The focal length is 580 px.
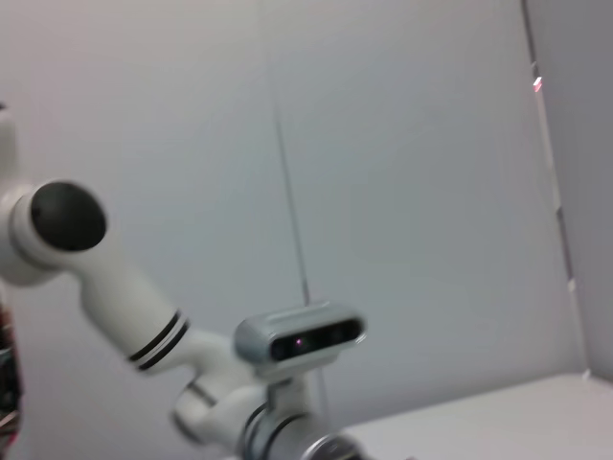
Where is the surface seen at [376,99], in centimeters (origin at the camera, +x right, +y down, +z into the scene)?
(10.3, -21.3, 93.7)

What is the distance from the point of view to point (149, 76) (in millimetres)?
866

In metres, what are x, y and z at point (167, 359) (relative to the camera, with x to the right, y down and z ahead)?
(-0.130, 0.115, 0.521)

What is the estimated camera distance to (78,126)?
845mm

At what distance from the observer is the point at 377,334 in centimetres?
93.9

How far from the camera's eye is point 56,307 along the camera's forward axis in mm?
827

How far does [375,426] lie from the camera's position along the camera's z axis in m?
0.899

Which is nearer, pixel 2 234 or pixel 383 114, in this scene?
pixel 2 234

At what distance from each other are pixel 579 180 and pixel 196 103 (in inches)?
24.30

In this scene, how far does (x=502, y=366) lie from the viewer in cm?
98.5

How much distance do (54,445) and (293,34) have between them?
2.289 feet

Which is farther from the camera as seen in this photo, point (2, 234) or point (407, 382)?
point (407, 382)

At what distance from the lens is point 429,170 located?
0.958m

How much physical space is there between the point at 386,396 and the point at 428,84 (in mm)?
512

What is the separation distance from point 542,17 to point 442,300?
0.492m

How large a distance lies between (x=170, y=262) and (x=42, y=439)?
0.984ft

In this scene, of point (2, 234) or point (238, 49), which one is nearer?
point (2, 234)

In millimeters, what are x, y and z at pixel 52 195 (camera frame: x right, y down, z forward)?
(-213, -30, 478)

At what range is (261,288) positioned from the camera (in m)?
0.898

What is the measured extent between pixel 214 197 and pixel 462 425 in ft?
1.636

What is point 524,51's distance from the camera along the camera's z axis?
0.990 m
